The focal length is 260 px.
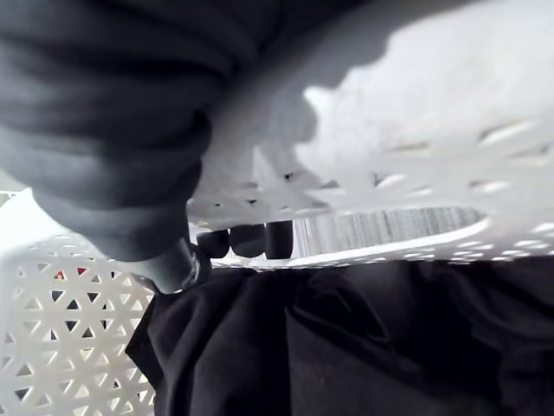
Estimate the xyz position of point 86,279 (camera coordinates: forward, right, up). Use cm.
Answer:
(17.0, -11.8, -4.0)

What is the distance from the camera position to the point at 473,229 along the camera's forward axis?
4.12 inches

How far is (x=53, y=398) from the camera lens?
14.9 cm

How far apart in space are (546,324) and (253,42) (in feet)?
0.651

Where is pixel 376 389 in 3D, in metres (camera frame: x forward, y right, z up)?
(0.127, 0.052, -0.083)

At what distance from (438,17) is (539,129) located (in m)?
0.028

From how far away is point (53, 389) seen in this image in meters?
0.150

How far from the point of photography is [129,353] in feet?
0.581

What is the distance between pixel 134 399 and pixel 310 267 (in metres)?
0.150

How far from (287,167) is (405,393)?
0.132 m

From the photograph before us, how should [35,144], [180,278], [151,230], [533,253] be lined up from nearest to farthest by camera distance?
[35,144] < [151,230] < [180,278] < [533,253]

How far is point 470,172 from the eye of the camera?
0.194 feet

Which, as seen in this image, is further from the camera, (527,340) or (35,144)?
(527,340)

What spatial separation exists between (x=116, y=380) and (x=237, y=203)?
17.0cm

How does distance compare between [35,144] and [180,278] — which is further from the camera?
[180,278]

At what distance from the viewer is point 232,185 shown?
3.00 inches

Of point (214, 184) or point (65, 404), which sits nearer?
point (214, 184)

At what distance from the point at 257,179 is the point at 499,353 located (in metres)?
0.174

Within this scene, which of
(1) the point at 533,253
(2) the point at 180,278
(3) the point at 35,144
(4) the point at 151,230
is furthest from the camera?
(1) the point at 533,253

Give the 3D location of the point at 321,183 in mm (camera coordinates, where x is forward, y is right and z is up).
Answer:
(69, 14, 9)

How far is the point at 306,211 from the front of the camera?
90mm

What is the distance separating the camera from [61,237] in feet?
0.408

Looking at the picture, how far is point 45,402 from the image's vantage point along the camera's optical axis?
0.147 metres
